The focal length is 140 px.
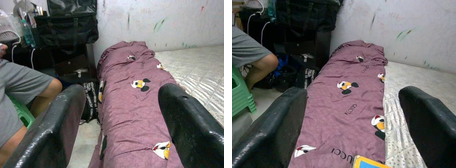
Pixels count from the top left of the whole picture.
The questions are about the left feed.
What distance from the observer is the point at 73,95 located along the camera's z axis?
0.082 metres

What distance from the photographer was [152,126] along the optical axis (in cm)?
58.8

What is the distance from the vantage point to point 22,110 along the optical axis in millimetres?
858

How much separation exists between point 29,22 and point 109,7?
0.718 metres

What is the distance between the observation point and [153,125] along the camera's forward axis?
1.940 ft

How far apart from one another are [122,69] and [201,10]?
1.035 meters

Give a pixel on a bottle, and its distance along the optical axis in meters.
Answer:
[28,33], 1.192 meters

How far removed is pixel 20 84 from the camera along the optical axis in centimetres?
79.0

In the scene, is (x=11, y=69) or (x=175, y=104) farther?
(x=11, y=69)

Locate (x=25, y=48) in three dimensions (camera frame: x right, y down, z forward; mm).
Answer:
(-661, -266, 1085)

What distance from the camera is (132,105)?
2.394 ft

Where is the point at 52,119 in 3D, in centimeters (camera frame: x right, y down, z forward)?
(-2.6, 1.5, 6.1)

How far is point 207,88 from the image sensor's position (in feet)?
2.681

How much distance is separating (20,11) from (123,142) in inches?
53.65

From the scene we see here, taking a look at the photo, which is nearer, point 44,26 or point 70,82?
point 44,26

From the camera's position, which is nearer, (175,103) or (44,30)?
(175,103)

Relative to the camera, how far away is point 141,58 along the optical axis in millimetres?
1261

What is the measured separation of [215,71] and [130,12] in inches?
35.15
